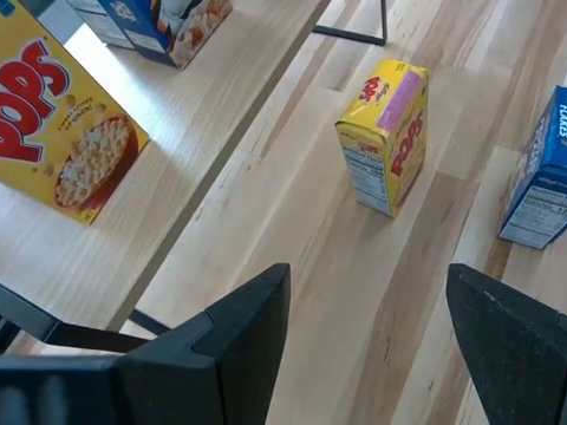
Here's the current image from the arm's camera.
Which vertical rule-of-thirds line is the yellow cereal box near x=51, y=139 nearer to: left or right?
left
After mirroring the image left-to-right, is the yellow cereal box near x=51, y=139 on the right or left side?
right
